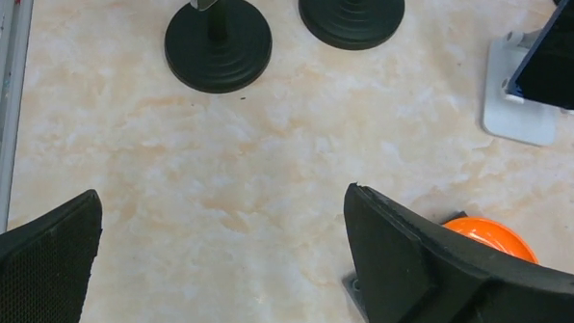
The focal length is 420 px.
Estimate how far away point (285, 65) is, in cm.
43.3
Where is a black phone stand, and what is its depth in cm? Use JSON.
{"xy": [350, 0], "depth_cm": 43.2}
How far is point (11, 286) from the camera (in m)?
0.08
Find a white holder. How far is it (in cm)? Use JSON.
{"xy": [517, 119], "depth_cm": 40.0}
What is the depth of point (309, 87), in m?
0.42
